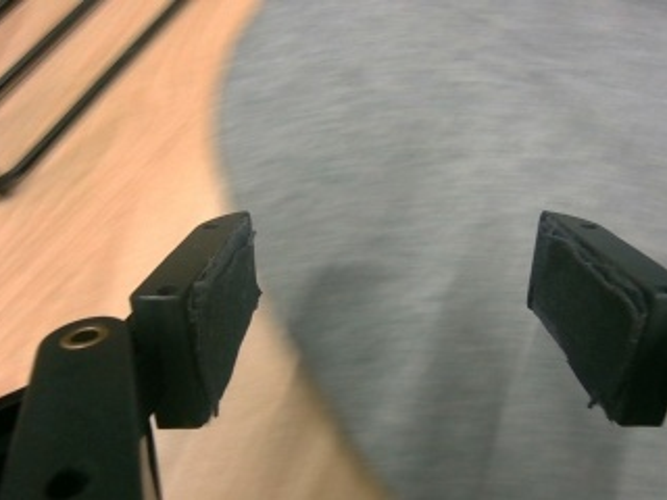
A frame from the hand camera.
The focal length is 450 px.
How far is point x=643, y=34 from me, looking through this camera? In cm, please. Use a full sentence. The estimated depth of point x=643, y=34 from the camera is 15.7 centimetres.
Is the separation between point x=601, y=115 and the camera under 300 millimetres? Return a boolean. true
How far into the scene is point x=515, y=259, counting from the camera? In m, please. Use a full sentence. From where the picture was taken, point x=515, y=259 is about 0.130 metres away.
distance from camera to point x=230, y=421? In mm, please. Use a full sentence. Looking through the camera, point x=230, y=421 is about 121 millimetres away.
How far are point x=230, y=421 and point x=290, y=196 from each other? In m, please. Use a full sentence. A string stretched from point x=230, y=421 to point x=290, y=196 would measure 0.068 metres.
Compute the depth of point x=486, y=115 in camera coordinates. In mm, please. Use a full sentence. The camera sees point x=486, y=115 at a depth of 149 millimetres.
